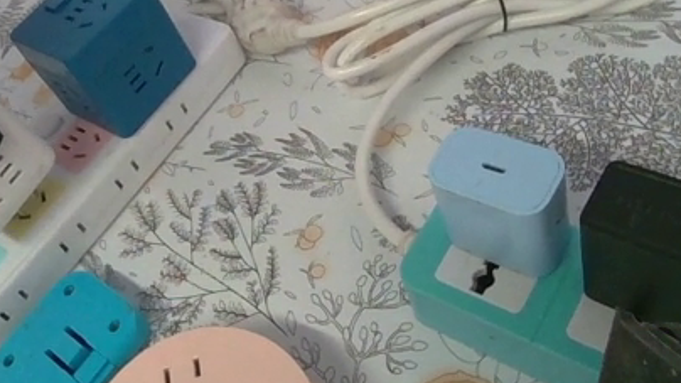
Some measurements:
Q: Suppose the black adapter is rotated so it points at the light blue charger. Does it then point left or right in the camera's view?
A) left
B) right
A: A) left
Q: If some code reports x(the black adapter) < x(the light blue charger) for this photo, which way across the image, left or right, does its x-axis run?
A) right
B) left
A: B) left
